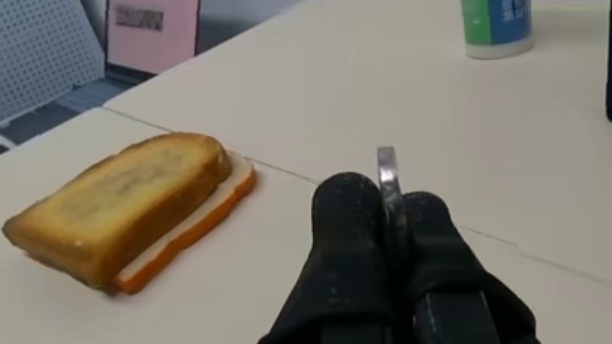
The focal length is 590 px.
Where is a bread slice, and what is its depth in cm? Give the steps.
Position in the image: (89, 229)
Edge pixels: (45, 263), (223, 149)
Apparent span = sqrt((223 - 45)^2 + (263 - 149)^2) = 211 px
Actual span: about 14.2 cm
Distance from the camera = focal length * actual span / apparent span = 590 * 14.2 / 211 = 39.7 cm
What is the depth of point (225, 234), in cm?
39.3
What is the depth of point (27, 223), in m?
0.405
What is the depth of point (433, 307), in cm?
6.7
